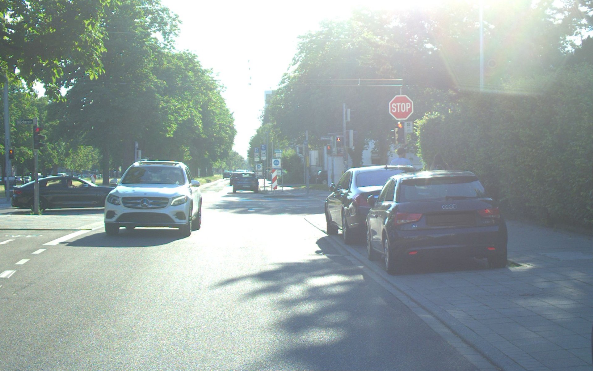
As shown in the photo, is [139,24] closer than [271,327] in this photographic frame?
No

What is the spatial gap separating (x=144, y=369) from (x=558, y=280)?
21.6ft

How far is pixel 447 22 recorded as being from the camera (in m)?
33.7

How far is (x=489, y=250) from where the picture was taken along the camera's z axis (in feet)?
47.0

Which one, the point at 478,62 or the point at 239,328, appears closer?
the point at 239,328

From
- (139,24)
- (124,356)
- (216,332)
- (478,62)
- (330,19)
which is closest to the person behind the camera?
(124,356)

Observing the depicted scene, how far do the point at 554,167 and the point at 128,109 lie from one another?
154 feet

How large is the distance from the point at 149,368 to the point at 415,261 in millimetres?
6819

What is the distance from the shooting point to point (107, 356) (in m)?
8.74

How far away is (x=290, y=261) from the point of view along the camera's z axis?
695 inches

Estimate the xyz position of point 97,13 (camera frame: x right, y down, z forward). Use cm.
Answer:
(-525, -446, 2819)

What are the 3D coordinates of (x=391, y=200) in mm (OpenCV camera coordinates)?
(1478, 285, 16106)

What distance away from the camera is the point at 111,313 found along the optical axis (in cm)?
1118

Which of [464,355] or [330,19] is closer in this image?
[464,355]

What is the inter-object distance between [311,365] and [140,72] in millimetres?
61695

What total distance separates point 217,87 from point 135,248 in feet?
192

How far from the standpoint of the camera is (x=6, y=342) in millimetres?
9353

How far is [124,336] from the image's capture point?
31.4ft

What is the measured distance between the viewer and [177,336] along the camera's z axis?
31.6ft

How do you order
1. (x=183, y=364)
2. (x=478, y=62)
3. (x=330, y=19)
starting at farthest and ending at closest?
(x=330, y=19) > (x=478, y=62) > (x=183, y=364)

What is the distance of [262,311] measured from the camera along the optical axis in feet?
36.7

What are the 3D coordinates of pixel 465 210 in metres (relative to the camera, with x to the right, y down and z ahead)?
(2.32, 0.39, 14.36)

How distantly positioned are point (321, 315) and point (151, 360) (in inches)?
112
